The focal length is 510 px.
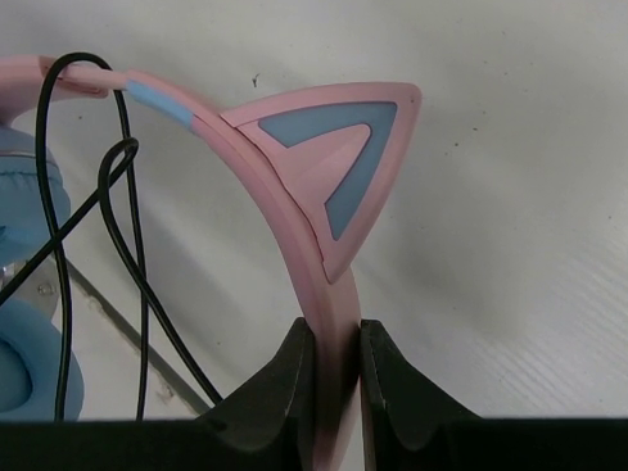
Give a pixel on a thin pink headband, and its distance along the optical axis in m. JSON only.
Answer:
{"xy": [256, 154], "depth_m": 0.134}

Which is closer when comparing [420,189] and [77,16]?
[420,189]

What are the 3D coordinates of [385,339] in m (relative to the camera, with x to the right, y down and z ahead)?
(0.018, 0.026, 0.122)

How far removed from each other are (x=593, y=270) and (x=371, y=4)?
163mm

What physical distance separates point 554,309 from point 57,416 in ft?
0.704

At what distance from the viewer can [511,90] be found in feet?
0.721

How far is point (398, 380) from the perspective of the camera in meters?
0.094

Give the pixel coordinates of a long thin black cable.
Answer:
(121,236)

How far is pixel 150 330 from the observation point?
0.369m

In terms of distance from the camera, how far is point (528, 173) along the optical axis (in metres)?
0.221

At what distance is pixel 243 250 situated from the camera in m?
0.313

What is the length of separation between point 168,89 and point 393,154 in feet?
0.209

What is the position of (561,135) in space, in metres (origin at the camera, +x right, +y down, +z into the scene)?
(0.107, -0.043, 0.212)

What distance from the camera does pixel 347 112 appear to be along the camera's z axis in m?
0.128

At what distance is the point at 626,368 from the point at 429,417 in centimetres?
18.3

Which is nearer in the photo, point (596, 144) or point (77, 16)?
point (596, 144)

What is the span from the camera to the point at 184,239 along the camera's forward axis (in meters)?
0.337

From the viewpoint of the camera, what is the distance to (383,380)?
0.310ft

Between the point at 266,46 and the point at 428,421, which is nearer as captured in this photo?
the point at 428,421
